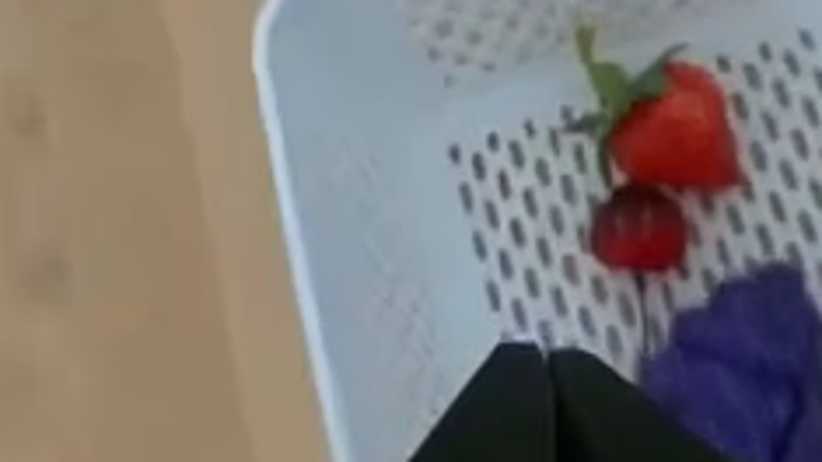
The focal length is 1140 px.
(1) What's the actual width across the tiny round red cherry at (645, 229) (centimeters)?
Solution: roughly 2.3 centimeters
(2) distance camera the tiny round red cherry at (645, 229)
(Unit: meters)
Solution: The camera is 0.276 meters from the tiny round red cherry at (645, 229).
